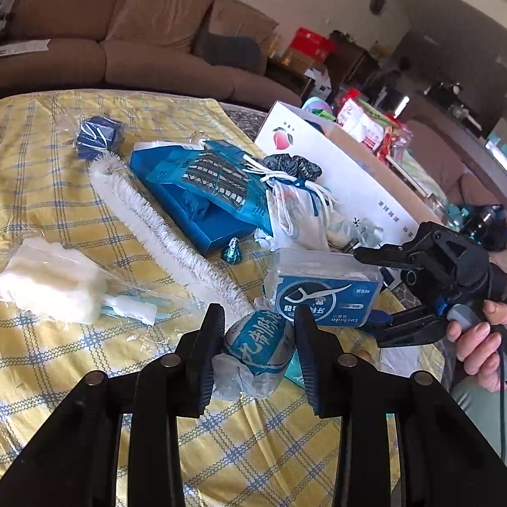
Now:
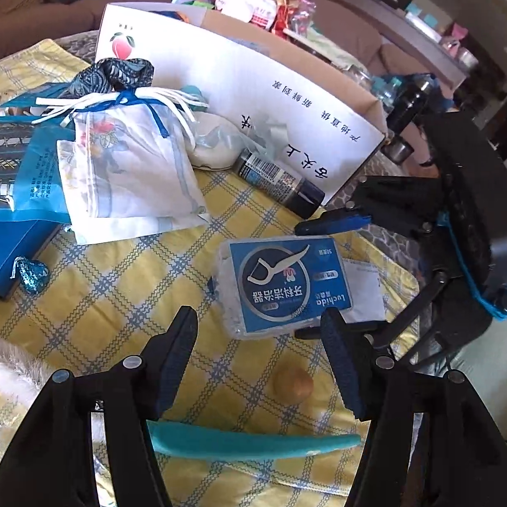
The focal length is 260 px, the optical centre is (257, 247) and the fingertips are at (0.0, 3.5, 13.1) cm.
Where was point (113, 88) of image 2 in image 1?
[295, 174]
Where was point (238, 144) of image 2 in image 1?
[352, 234]
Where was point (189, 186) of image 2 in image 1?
[324, 248]
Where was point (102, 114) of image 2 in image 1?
[287, 187]
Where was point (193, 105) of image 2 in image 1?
[334, 203]
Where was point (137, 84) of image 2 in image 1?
[308, 178]
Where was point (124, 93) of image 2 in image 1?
[298, 179]
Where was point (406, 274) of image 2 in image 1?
[436, 352]
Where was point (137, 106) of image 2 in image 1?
[304, 191]
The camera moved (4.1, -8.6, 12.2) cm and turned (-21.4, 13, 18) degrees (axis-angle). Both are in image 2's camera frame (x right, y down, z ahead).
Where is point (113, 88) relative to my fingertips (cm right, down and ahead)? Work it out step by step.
In image 1: (295, 174)
Lens distortion: too large to triangulate
Depth ~ 14.9 cm
Right of the camera ~ -11.1 cm
Down from the camera ~ -12.3 cm
From the fingertips = (right, down, depth) - fingertips = (-11.1, -12.3, 14.9) - (0.0, 3.5, 13.1) = (-11.1, -15.8, 1.8) cm
Would closing now pinch that exact spot? no
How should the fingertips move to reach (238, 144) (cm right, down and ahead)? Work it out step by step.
In image 1: (352, 234)
Lens distortion: too large to triangulate
Depth ~ 21.9 cm
Right of the camera ~ -1.7 cm
Down from the camera ~ -9.2 cm
From the fingertips = (right, down, depth) - fingertips = (-1.7, -9.2, 21.9) - (0.0, 3.5, 13.1) = (-1.7, -12.7, 8.8) cm
Would closing now pinch that exact spot? no
